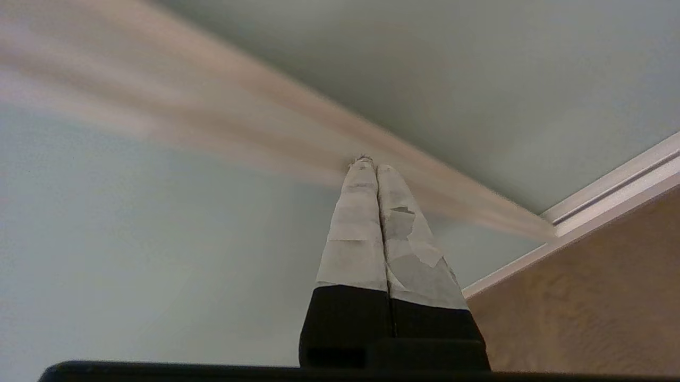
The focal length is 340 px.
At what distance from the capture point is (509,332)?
65.1 centimetres

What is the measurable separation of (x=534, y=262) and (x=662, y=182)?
0.779 ft

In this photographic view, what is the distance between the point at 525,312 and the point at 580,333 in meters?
0.09

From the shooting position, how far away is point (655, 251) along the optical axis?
54.8 cm

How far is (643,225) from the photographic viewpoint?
1.848 feet

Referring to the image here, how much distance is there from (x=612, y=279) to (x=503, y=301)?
0.603 ft

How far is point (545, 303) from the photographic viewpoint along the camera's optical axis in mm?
626

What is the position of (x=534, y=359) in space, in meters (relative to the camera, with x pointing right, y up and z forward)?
(0.350, -0.307, 0.619)

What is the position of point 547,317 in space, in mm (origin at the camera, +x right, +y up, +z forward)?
(375, -230, 618)

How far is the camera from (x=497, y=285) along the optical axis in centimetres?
68.1

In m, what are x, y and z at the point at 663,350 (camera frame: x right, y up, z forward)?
(0.494, -0.245, 0.521)

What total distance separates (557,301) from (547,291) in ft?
0.07

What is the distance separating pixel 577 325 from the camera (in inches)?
23.25

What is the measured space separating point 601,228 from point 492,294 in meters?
0.23

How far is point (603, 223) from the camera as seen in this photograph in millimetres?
572

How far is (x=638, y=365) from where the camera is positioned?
0.53 metres

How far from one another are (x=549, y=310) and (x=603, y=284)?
9.9 cm

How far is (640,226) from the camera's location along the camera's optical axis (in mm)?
566
